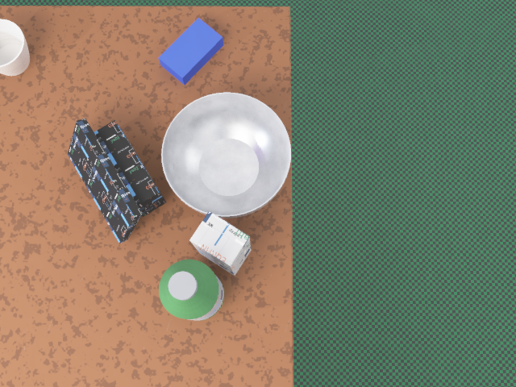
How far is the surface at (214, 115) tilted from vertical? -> approximately 38°
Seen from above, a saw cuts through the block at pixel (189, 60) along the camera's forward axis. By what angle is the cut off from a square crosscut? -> approximately 49°
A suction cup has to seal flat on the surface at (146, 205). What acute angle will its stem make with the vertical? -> approximately 89°
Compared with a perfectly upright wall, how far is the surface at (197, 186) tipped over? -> approximately 55°
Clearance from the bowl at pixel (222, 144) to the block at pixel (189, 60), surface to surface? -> approximately 65 millimetres
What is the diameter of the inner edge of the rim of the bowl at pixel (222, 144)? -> approximately 168 millimetres
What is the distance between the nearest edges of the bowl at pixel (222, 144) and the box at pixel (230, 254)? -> approximately 5 millimetres
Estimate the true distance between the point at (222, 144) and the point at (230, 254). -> approximately 213 millimetres
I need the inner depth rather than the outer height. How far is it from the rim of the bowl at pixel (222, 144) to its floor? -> approximately 67 millimetres
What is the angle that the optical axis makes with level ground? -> approximately 77°
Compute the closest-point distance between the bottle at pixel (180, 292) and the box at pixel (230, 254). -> approximately 13 millimetres
